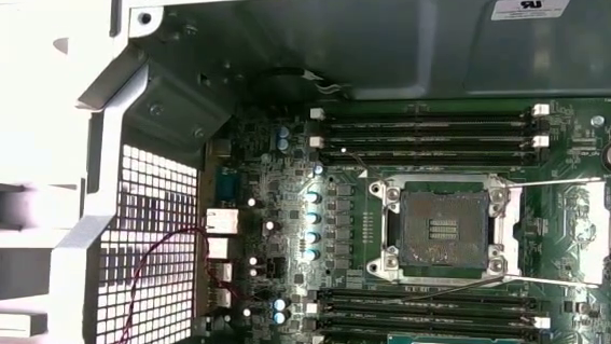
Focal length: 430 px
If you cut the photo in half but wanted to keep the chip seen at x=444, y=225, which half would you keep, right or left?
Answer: right
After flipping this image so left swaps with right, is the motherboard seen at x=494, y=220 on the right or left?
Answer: left
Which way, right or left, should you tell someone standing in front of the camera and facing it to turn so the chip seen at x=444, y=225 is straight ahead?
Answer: left
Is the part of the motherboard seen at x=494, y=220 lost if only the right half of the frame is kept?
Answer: no
